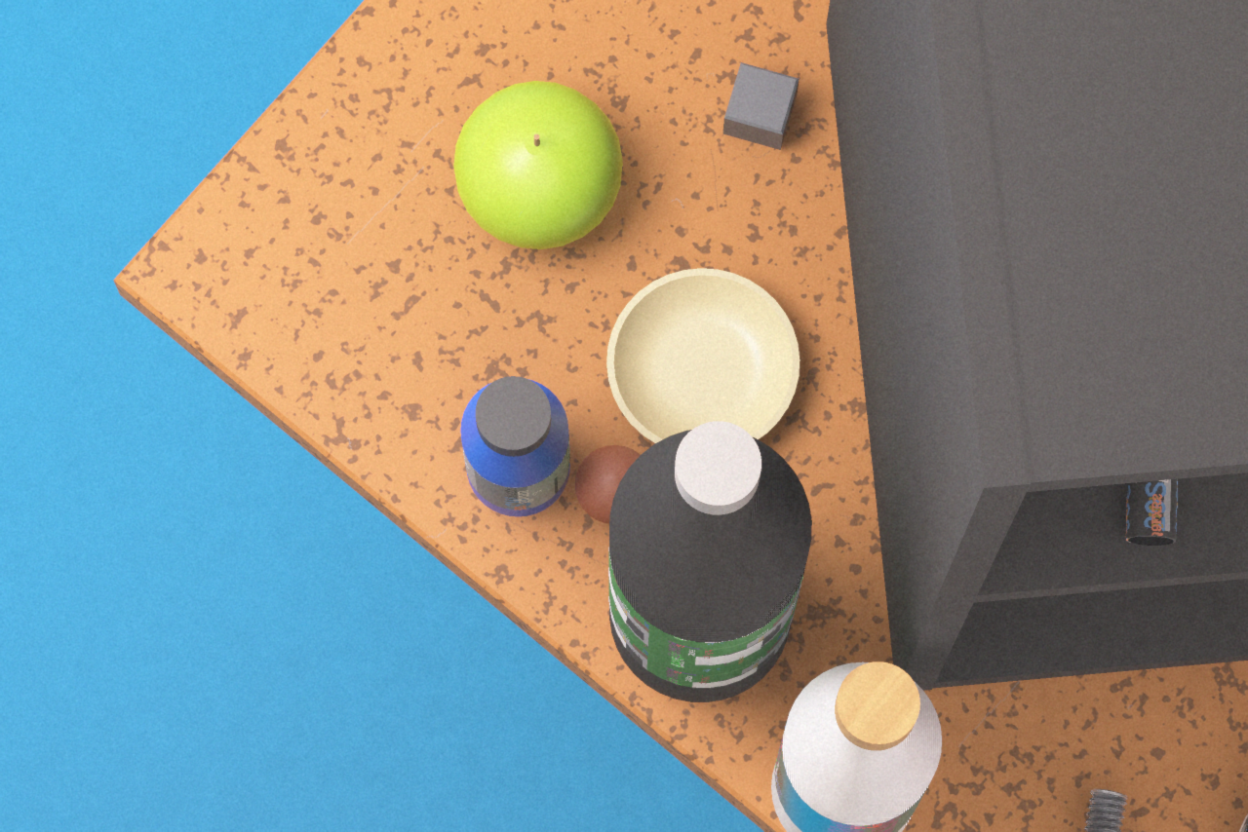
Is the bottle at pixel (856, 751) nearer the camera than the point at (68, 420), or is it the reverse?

bottle at pixel (856, 751)

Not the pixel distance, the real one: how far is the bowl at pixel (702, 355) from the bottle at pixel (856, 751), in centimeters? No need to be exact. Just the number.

28

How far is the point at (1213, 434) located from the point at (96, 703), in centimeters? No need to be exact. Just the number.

131

